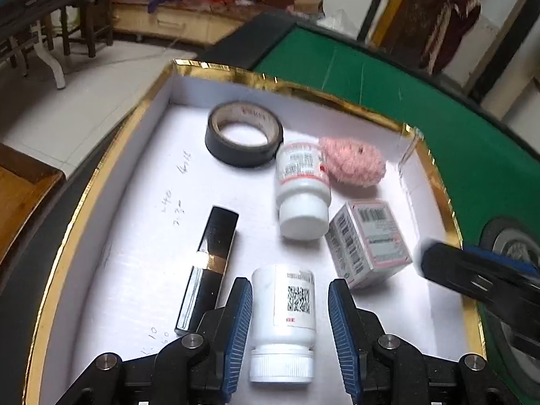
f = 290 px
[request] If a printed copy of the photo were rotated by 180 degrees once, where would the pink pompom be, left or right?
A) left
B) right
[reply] A
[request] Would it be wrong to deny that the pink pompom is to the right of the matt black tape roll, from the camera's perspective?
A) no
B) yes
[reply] B
